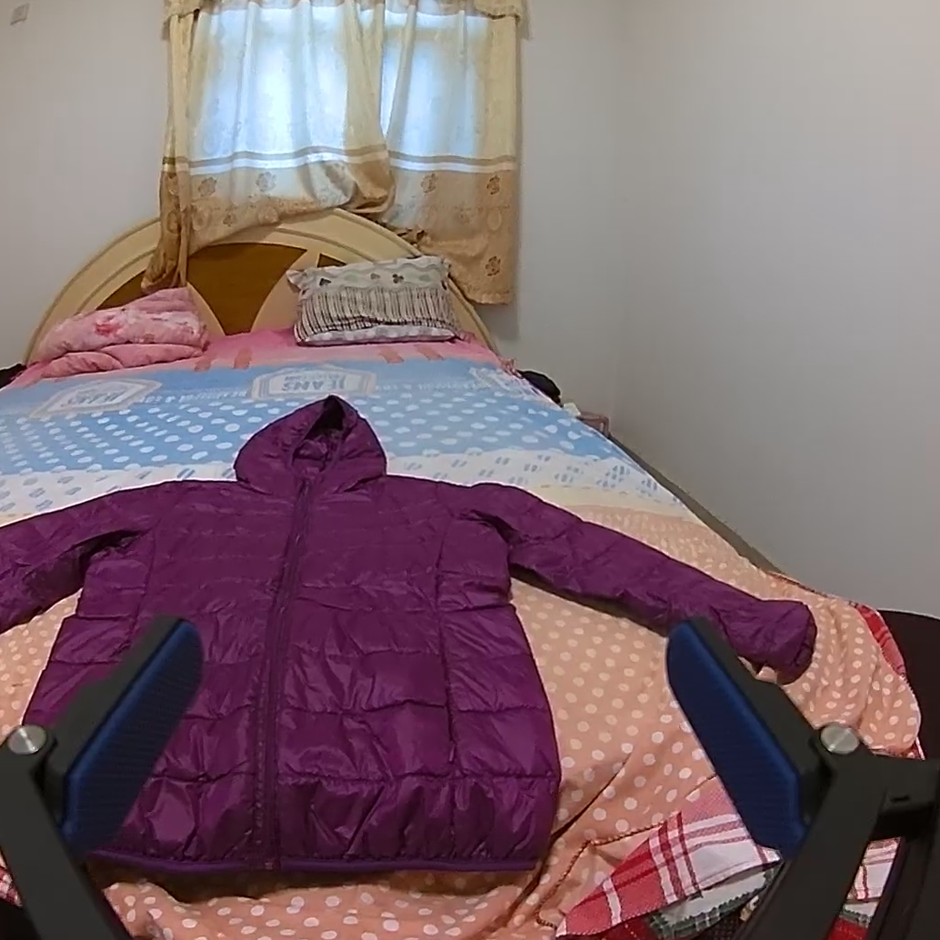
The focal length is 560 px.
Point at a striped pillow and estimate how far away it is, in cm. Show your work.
Pixel: (357, 302)
Edges: (298, 311), (450, 296)
Span in pixels = √((450 - 298)² + (311 - 296)²) = 153 px
Real span ≈ 56.3 cm
Depth = focal length · real span / span in pixels = 560 · 56.3 / 153 = 206.1 cm
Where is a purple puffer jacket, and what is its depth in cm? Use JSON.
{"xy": [367, 721], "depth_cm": 38.1}
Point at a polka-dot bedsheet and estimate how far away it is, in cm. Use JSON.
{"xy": [469, 934], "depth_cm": 25.2}
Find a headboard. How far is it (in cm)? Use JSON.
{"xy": [236, 277], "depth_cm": 199.8}
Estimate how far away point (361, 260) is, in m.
2.053
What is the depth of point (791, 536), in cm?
141.4
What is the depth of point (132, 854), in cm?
26.7
